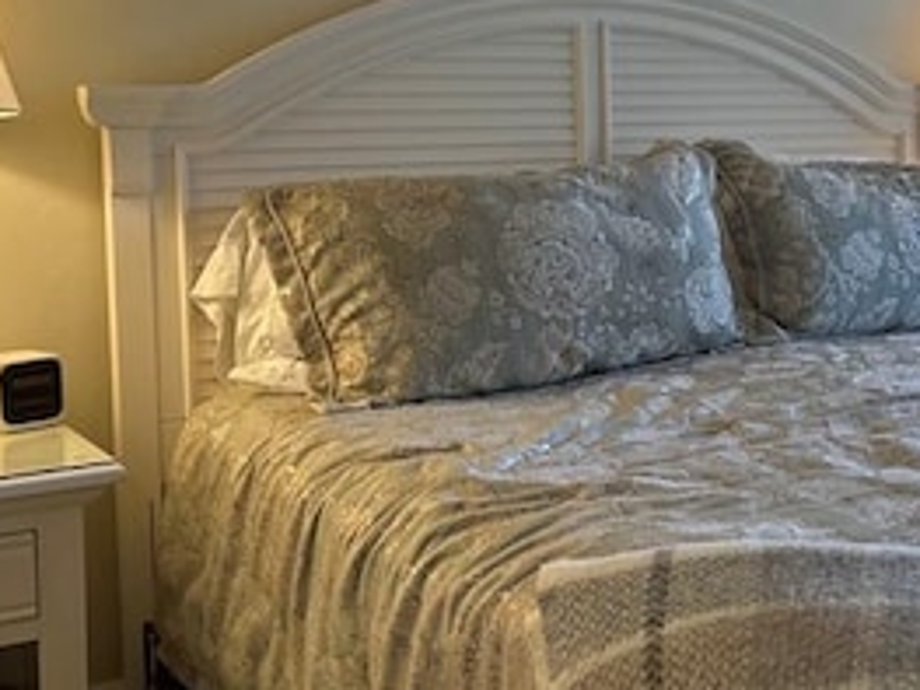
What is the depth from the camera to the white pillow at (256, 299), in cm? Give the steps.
Opposite edges: (236, 209), (299, 394)
Physical size parallel to the image plane ~ 33.6 cm
Size in pixels = sqrt((299 - 236)**2 + (394 - 209)**2) = 195 px
Focal length ~ 1510 px
Depth = focal length * physical size / size in pixels = 1510 * 33.6 / 195 = 260.2 cm
